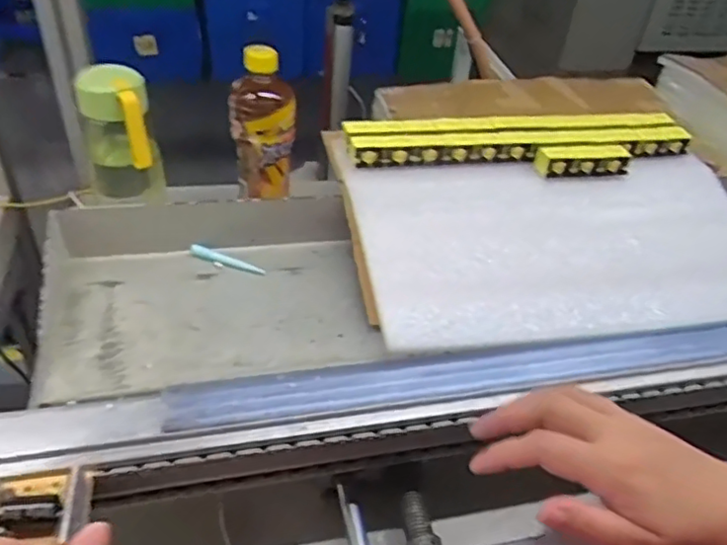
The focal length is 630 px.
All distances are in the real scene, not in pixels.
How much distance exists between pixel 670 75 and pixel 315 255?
1.965 feet

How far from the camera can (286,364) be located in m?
0.46

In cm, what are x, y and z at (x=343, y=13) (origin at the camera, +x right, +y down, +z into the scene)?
(-3.3, -43.2, 104.5)

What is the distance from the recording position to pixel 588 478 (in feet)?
1.10

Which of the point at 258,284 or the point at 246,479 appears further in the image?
the point at 258,284

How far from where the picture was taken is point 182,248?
55.2cm

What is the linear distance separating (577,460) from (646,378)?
0.559ft

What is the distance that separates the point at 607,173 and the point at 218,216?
1.201ft

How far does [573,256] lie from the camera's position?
0.54 metres

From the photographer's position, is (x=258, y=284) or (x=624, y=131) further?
(x=624, y=131)

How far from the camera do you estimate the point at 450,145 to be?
0.58 meters

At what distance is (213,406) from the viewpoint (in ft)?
1.38

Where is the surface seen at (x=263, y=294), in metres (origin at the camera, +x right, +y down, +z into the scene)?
(-0.082, 0.018, 0.520)

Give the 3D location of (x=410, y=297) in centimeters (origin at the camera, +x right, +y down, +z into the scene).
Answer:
(3.6, 1.9, 47.8)

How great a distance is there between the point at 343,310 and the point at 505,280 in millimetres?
134

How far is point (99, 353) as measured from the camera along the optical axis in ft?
1.48

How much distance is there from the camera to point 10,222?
82.3 cm

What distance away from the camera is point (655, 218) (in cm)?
57.3

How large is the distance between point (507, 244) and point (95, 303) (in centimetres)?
33.7

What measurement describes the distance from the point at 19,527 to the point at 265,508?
0.18 metres

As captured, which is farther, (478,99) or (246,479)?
(478,99)

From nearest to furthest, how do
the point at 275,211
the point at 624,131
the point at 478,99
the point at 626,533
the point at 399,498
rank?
the point at 626,533
the point at 399,498
the point at 275,211
the point at 624,131
the point at 478,99

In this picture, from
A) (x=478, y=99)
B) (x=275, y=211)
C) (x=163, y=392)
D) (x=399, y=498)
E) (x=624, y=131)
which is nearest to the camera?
(x=163, y=392)
